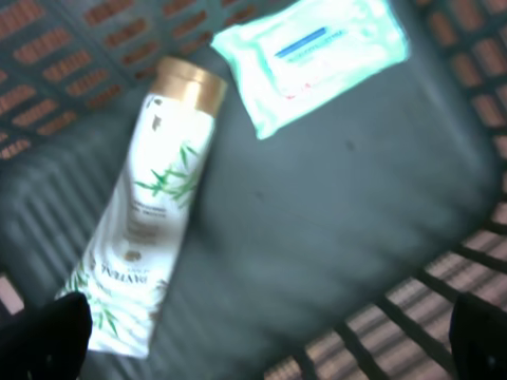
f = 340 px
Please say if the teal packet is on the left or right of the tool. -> Right
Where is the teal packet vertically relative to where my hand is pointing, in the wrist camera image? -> 0.052m up
